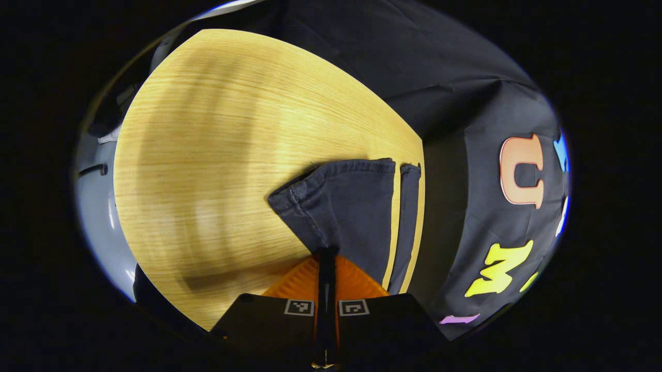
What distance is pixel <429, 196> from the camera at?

It's roughly 574 mm from the lens.

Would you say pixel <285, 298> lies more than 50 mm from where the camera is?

yep

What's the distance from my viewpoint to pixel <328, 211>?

145 mm or so.

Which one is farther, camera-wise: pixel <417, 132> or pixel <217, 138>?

Pixel <417, 132>, I'd say.

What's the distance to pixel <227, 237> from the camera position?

Roughly 88 mm.

